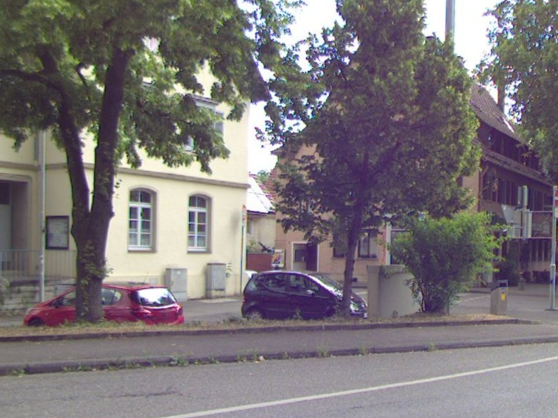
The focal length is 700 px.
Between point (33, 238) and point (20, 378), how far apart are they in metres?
18.3

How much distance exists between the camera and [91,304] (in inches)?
505

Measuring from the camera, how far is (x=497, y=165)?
39041 mm

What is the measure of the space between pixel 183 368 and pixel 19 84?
795 centimetres

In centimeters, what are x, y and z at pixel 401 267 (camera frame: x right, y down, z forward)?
(306, 139, 1718)

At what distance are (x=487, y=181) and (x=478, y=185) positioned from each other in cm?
193

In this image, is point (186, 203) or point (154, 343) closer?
point (154, 343)

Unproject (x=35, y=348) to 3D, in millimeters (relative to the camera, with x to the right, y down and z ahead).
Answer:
(-3111, 1750, 9317)

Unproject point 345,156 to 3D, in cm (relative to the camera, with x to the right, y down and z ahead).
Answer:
(146, -110, 1532)

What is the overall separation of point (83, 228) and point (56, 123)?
222 centimetres

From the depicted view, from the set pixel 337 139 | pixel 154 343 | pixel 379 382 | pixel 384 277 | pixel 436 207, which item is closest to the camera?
pixel 379 382

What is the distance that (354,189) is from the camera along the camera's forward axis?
46.4 feet

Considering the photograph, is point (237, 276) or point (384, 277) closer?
point (384, 277)

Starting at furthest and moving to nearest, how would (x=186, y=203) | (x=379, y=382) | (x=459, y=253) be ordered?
(x=186, y=203)
(x=459, y=253)
(x=379, y=382)

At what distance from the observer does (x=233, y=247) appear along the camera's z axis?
96.1 ft

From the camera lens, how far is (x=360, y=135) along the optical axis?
555 inches

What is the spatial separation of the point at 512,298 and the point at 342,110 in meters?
15.4

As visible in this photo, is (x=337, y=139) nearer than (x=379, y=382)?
No

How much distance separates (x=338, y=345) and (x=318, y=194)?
5.72 metres

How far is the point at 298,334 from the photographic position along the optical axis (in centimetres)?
1128

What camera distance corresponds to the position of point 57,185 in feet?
80.6

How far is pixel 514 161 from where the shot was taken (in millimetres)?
42138

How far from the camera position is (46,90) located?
46.1ft
